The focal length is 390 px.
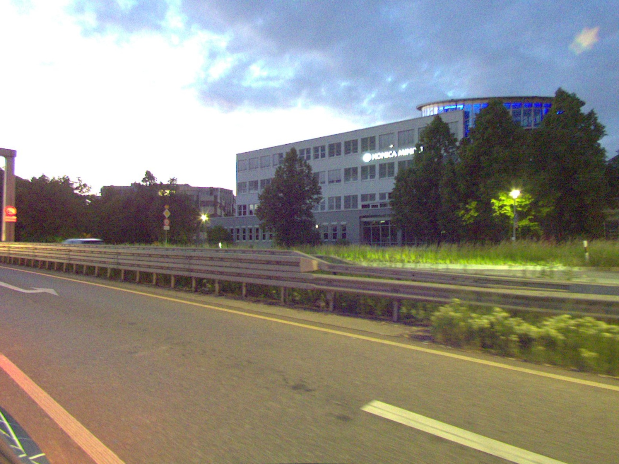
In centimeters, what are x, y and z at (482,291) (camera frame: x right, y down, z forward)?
(249, 83, 556)

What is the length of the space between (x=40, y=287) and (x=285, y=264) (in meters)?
8.36

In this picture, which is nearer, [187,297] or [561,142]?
[187,297]

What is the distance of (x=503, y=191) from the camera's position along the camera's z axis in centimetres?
2533

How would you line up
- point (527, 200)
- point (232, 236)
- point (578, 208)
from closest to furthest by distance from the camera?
point (527, 200)
point (578, 208)
point (232, 236)

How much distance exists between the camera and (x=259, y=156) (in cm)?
6185

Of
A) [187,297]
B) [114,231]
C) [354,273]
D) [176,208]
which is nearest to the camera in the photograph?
[354,273]

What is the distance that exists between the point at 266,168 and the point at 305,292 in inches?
2138

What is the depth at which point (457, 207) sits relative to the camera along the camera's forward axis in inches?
1154

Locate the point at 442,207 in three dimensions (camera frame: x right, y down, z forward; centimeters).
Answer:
(1123, -199, 3253)

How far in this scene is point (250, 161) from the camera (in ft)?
207

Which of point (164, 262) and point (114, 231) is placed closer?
point (164, 262)

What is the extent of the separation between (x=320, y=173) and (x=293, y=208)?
16454 millimetres

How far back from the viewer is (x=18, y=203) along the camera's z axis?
4909 cm

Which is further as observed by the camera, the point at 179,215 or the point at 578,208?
the point at 179,215

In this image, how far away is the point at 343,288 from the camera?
23.2 feet

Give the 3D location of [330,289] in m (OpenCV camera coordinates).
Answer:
(0.40, 1.04, 7.21)

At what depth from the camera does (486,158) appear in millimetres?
26496

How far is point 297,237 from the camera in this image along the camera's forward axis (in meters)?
39.7

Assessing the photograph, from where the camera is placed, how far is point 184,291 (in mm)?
10585

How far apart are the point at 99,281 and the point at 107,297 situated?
13.3 feet

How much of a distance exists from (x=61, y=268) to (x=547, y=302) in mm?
18469

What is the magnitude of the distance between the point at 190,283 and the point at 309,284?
493 cm
